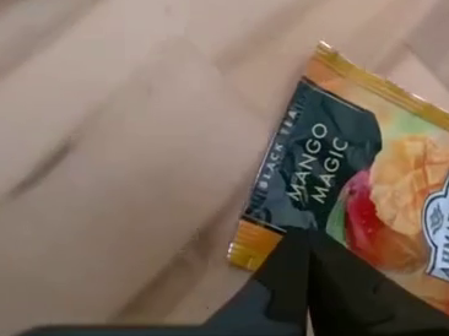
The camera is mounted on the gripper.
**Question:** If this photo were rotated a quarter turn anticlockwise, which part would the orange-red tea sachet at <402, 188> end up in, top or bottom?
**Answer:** top

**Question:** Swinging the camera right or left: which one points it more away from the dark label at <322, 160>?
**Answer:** left

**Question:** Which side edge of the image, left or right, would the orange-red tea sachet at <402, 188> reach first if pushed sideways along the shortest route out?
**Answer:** right

